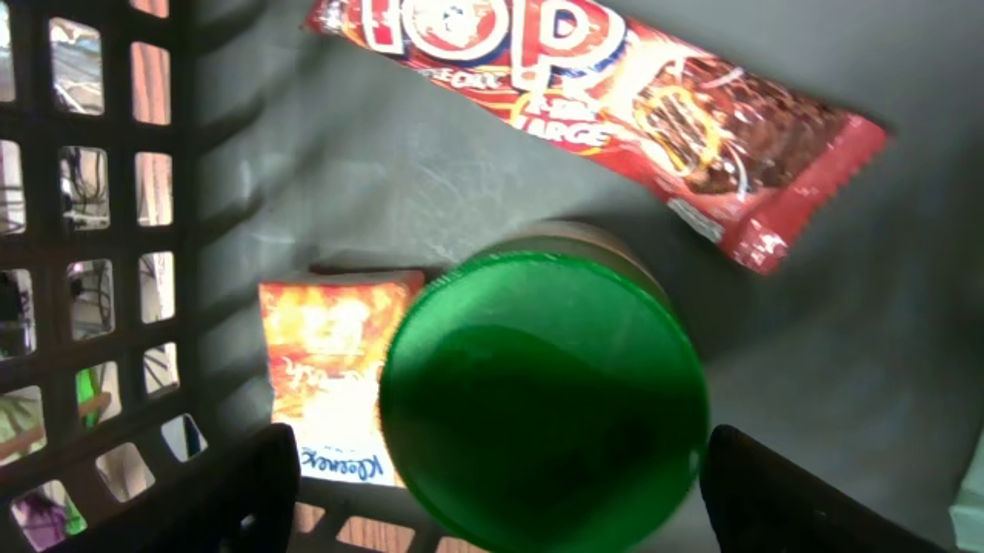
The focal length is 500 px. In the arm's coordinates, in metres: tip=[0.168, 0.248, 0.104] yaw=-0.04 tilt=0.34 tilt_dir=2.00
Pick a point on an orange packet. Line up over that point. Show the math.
Orange packet: at (331, 366)
Where the gripper would land: (489, 452)
Offset right in the picture ≈ -0.062 m
Offset up in the picture ≈ -0.007 m, after correcting for the viewing angle (in raw pixels, the point is above the landing spot)
Picture right, in the arm's axes = (cos(yaw), sin(yaw)) = (cos(-0.04), sin(-0.04)) = (0.999, -0.040)
Picture up, in the arm's axes = (-sin(yaw), cos(yaw)) = (0.040, 0.999)
Move = offset right · picture right + offset up · picture up = -0.062 · (0.999, -0.040) + (-0.007) · (0.040, 0.999) = (-0.062, -0.005) m
Goal = tip + move = (0.168, 0.248) + (-0.062, -0.005) = (0.106, 0.243) m
Length of the move = √((-0.062)² + (-0.005)²) = 0.062 m
Lined up before the move (within 0.02 m)? 0.062 ≥ 0.02, so no
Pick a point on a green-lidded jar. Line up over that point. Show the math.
Green-lidded jar: at (541, 410)
Where the gripper would land: (489, 452)
Offset right in the picture ≈ 0.010 m
Offset up in the picture ≈ 0.010 m
Picture right, in the arm's axes = (cos(yaw), sin(yaw)) = (cos(-0.04), sin(-0.04)) = (0.999, -0.040)
Picture up, in the arm's axes = (-sin(yaw), cos(yaw)) = (0.040, 0.999)
Move = offset right · picture right + offset up · picture up = 0.010 · (0.999, -0.040) + 0.010 · (0.040, 0.999) = (0.010, 0.010) m
Goal = tip + move = (0.168, 0.248) + (0.010, 0.010) = (0.178, 0.258) m
Length of the move = √(0.010² + 0.010²) = 0.014 m
Lined up before the move (within 0.02 m)? 0.014 < 0.02, so yes
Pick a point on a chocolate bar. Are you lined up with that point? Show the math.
Chocolate bar: at (615, 106)
Where the gripper would land: (489, 452)
Offset right in the picture ≈ 0.025 m
Offset up in the picture ≈ 0.074 m
Picture right, in the arm's axes = (cos(yaw), sin(yaw)) = (cos(-0.04), sin(-0.04)) = (0.999, -0.040)
Picture up, in the arm's axes = (-sin(yaw), cos(yaw)) = (0.040, 0.999)
Move = offset right · picture right + offset up · picture up = 0.025 · (0.999, -0.040) + 0.074 · (0.040, 0.999) = (0.028, 0.073) m
Goal = tip + move = (0.168, 0.248) + (0.028, 0.073) = (0.196, 0.321) m
Length of the move = √(0.028² + 0.073²) = 0.078 m
Lined up (within 0.02 m)? 0.078 ≥ 0.02, so no
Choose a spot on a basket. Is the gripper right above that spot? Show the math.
Basket: at (93, 231)
Where the gripper would land: (489, 452)
Offset right in the picture ≈ -0.133 m
Offset up in the picture ≈ 0.037 m
Picture right, in the arm's axes = (cos(yaw), sin(yaw)) = (cos(-0.04), sin(-0.04)) = (0.999, -0.040)
Picture up, in the arm's axes = (-sin(yaw), cos(yaw)) = (0.040, 0.999)
Move = offset right · picture right + offset up · picture up = -0.133 · (0.999, -0.040) + 0.037 · (0.040, 0.999) = (-0.131, 0.042) m
Goal = tip + move = (0.168, 0.248) + (-0.131, 0.042) = (0.037, 0.290) m
Length of the move = √((-0.131)² + 0.042²) = 0.138 m
Lined up (within 0.02 m)? 0.138 ≥ 0.02, so no
